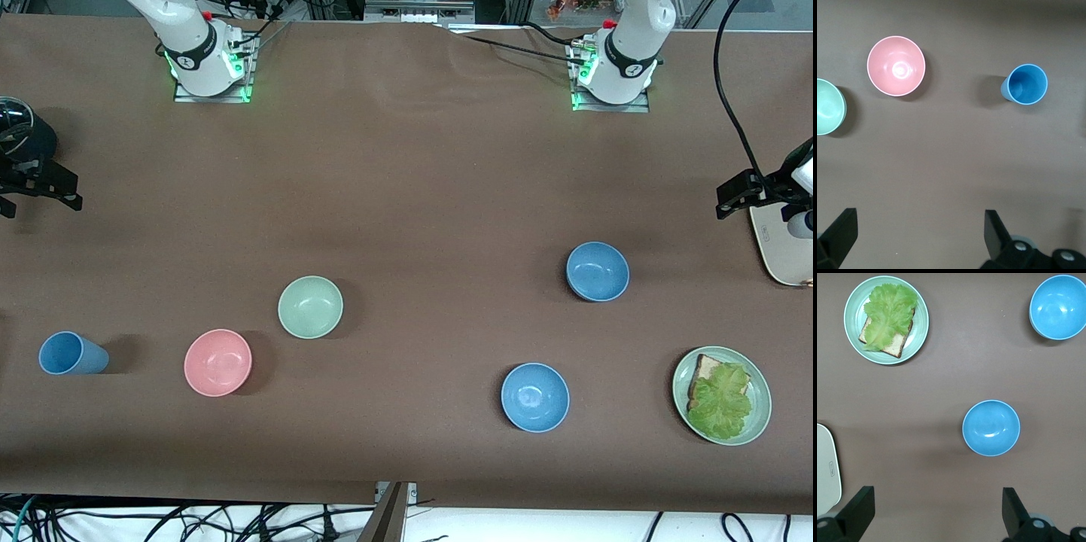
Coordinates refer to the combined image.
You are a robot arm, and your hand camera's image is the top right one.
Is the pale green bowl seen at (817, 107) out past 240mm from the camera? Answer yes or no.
yes

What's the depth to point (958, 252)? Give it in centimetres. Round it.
59cm

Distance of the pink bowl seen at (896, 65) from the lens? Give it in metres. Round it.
0.52m

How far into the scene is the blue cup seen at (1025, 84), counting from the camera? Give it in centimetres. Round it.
53cm

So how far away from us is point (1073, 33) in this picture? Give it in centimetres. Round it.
54cm

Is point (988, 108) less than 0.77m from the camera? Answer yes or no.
yes

